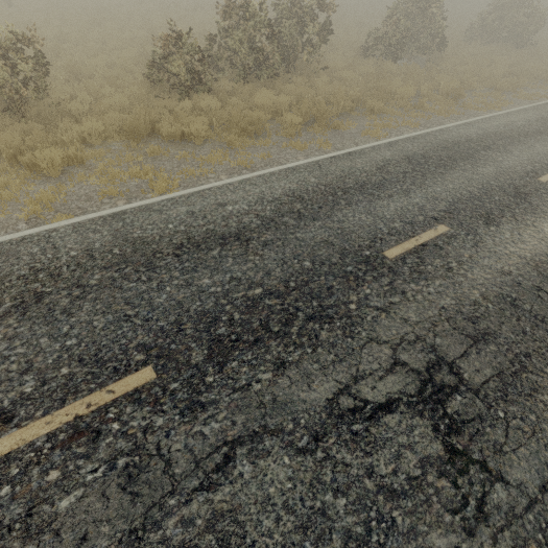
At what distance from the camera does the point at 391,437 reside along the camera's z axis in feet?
11.5

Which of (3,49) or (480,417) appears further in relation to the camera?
(3,49)

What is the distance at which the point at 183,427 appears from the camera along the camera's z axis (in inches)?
129

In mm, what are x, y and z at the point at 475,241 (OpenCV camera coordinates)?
(3664, -578, 6363)

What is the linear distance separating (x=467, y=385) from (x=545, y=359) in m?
1.35

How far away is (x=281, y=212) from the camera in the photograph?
21.2 feet

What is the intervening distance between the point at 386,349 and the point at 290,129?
25.2ft

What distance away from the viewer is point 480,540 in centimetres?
298

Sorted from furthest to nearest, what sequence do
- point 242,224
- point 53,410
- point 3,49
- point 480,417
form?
point 3,49
point 242,224
point 480,417
point 53,410

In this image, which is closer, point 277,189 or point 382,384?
point 382,384

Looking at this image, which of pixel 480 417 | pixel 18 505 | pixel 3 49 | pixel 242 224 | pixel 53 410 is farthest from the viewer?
pixel 3 49

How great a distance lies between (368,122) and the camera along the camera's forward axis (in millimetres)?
11205

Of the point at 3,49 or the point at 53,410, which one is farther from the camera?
the point at 3,49

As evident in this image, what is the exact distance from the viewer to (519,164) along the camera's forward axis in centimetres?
934

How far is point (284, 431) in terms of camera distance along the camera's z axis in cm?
338

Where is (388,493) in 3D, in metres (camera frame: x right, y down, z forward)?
(1.07, 2.06, 3.13)

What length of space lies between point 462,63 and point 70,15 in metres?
22.5

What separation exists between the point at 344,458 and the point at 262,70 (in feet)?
44.1

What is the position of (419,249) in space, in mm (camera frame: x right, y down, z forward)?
(2496, -403, 5968)

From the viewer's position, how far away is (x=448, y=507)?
3122 millimetres

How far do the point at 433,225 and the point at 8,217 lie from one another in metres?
7.89

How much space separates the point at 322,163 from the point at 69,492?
789cm
